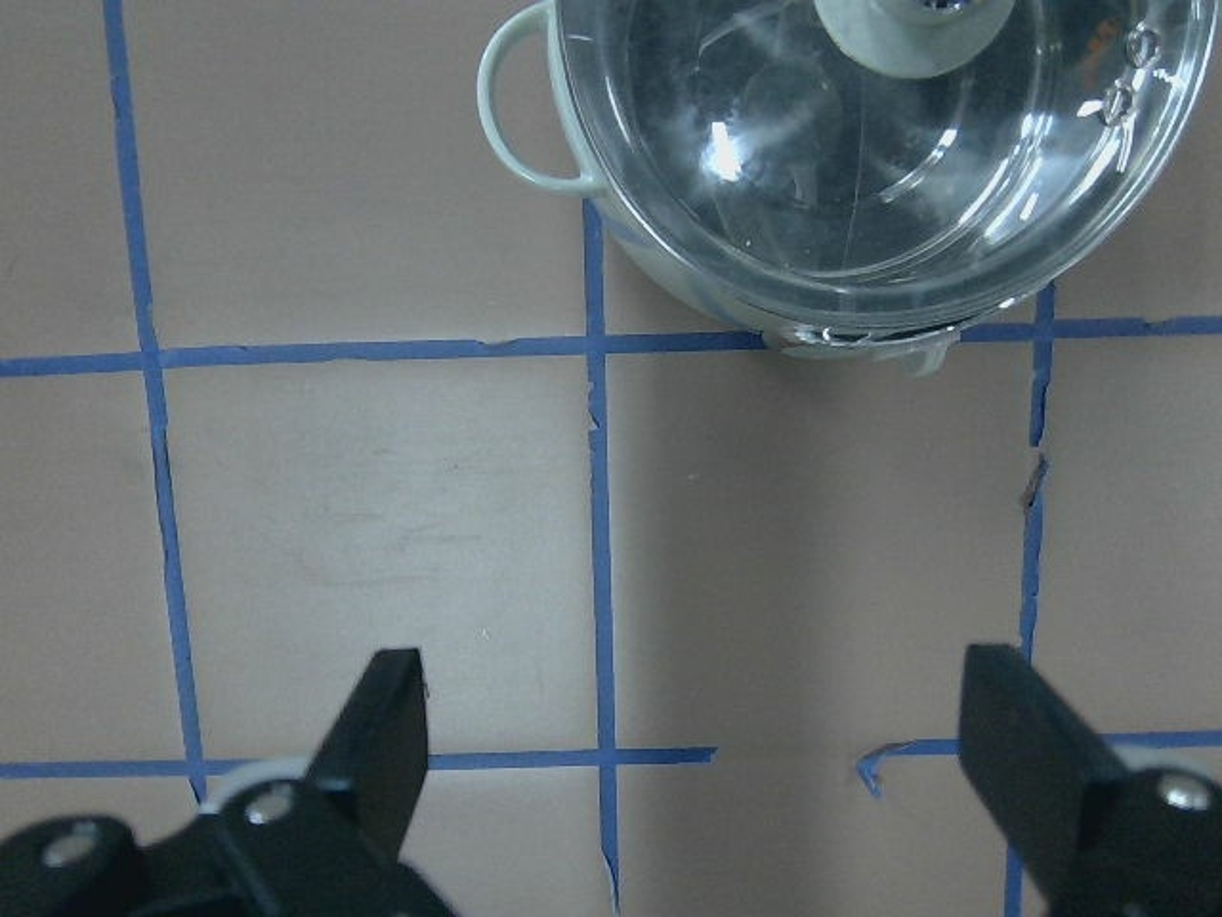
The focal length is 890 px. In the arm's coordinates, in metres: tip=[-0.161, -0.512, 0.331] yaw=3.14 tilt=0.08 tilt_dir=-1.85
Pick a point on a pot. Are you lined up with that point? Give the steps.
Pot: pixel (850, 176)
Where the gripper would land: (649, 445)
Gap right in the image ≈ 0.099 m
Gap up in the image ≈ 0.135 m
Image right, in the arm's axes = (cos(yaw), sin(yaw)) = (cos(3.14), sin(3.14)) = (-1.000, 0.002)
Image up, in the arm's axes = (-sin(yaw), cos(yaw)) = (-0.002, -1.000)
Move = gap right * image right + gap up * image up = 0.099 * (-1.000, 0.002) + 0.135 * (-0.002, -1.000) = (-0.099, -0.135) m
Target = tip + move = (-0.161, -0.512) + (-0.099, -0.135) = (-0.260, -0.647) m
Distance to move = sqrt((-0.099)^2 + (-0.135)^2) = 0.167 m
Lined up (within 0.02 m)? 0.167 >= 0.02, so no
